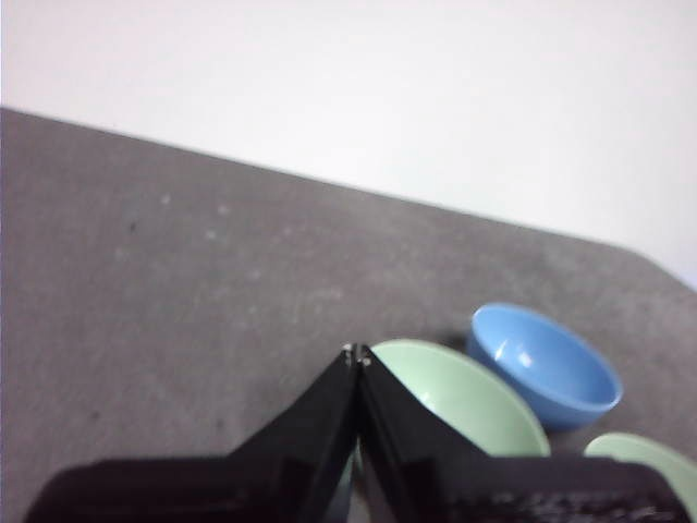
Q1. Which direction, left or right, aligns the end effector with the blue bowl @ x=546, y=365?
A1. right

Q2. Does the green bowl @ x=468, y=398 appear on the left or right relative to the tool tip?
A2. right

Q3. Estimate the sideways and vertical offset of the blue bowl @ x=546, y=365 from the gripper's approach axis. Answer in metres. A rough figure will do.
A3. right by 0.19 metres / down by 0.20 metres

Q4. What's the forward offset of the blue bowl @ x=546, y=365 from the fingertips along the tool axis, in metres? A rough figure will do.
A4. 0.31 metres

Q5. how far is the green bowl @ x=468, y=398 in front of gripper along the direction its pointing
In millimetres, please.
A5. 205 millimetres

